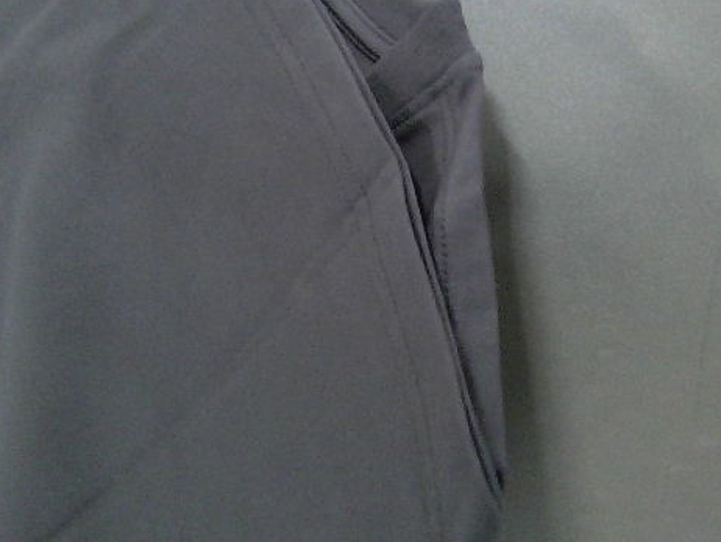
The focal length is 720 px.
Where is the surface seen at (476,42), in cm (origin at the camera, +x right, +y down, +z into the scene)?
(3.6, -7.1, 22.1)

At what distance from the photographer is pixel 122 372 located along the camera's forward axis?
25.6 centimetres

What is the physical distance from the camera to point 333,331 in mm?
227

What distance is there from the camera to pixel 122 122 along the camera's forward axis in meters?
0.26

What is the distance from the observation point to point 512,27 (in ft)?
0.71

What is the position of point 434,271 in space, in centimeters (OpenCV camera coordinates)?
(2.2, 0.0, 21.0)

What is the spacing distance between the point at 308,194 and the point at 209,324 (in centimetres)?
5.5

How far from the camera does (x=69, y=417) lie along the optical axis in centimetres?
26.0

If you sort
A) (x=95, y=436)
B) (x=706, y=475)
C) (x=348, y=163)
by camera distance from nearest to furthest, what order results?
(x=706, y=475)
(x=348, y=163)
(x=95, y=436)

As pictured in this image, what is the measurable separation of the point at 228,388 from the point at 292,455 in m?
0.03

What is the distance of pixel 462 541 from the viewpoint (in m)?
0.20

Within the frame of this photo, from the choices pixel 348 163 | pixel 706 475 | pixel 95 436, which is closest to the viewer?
pixel 706 475

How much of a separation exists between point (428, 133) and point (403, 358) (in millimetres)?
68

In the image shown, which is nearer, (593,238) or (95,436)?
(593,238)

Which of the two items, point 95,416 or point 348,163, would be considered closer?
point 348,163

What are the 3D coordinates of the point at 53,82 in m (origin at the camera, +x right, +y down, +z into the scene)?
(-0.113, -0.070, 0.267)

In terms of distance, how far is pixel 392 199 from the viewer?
0.22 meters

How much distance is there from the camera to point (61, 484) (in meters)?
0.26

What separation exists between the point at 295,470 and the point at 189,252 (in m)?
0.08

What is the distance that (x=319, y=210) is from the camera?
0.759ft

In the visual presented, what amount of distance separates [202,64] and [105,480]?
0.482ft

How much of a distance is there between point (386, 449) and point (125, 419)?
95 mm

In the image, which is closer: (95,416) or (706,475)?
(706,475)
